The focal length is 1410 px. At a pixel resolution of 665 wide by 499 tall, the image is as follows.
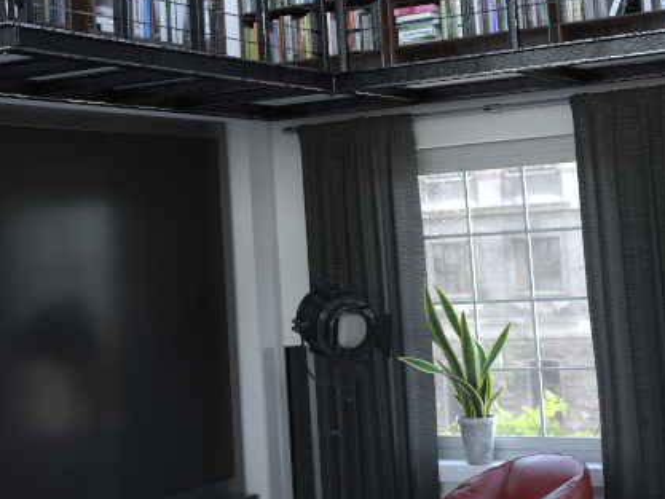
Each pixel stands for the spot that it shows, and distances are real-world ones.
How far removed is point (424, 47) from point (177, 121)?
1324mm

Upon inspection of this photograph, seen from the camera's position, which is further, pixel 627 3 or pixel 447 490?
pixel 447 490

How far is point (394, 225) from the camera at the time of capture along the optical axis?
24.2 feet

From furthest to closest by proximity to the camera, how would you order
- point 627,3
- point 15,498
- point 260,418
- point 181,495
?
point 260,418 → point 181,495 → point 627,3 → point 15,498

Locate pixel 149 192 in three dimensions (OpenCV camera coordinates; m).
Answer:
(-0.91, -0.28, 7.00)

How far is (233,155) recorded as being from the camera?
25.1 ft

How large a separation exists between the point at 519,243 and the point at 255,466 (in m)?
1.81

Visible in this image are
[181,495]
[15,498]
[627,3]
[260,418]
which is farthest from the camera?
[260,418]

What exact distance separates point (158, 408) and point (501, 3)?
2.58 m

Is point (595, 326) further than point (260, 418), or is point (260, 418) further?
point (260, 418)

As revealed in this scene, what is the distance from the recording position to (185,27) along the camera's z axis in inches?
263

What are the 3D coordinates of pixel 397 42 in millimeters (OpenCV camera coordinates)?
(336, -1059, 7185)

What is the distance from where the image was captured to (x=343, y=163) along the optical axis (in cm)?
749

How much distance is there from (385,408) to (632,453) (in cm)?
128

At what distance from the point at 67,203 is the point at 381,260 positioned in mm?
1762

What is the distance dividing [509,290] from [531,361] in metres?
0.36

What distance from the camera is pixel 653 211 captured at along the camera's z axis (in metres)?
6.67

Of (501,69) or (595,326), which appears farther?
(595,326)

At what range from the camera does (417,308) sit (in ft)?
24.0

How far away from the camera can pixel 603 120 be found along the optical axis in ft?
22.3

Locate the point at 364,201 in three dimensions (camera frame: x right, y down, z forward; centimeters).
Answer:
(17, -25, 745)

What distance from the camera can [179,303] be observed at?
719cm

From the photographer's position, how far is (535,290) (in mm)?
7258
